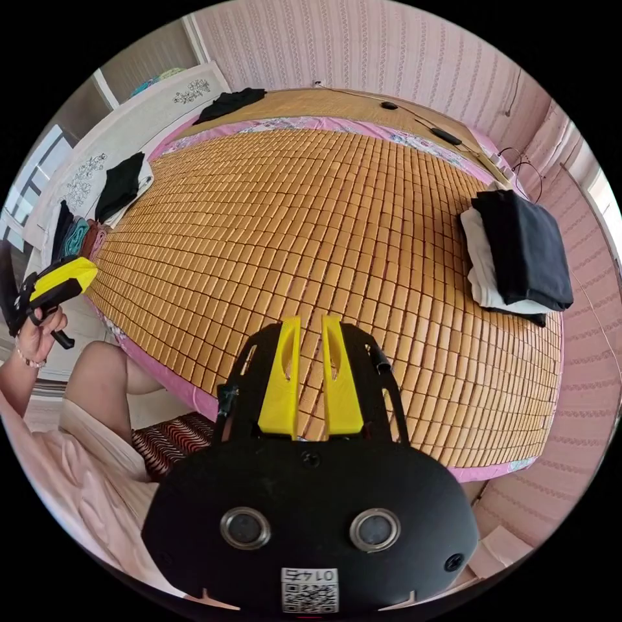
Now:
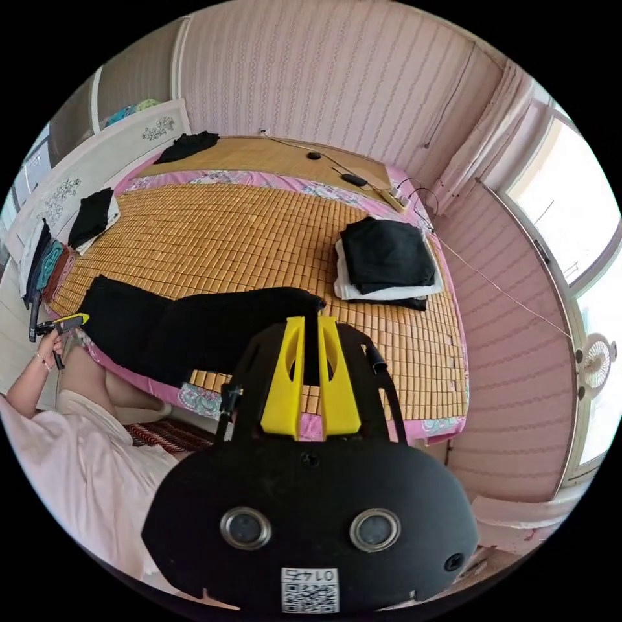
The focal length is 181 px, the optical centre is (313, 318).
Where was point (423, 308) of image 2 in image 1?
[543, 324]
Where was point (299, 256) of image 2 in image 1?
[413, 225]
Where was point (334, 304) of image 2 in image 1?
[467, 309]
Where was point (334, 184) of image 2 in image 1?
[426, 137]
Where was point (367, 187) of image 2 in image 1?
[462, 148]
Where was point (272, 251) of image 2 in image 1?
[374, 214]
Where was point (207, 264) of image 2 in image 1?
[274, 229]
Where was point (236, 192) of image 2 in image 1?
[303, 136]
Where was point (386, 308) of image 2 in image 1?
[514, 320]
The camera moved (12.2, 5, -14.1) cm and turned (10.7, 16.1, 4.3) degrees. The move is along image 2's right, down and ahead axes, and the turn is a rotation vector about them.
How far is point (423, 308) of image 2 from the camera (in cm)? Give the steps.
In image 1: (543, 324)
Lens distortion: too large to triangulate
Estimated depth: about 46.8 cm
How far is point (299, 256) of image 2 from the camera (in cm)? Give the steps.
In image 1: (413, 225)
Lens distortion: too large to triangulate
Estimated depth: about 47.9 cm
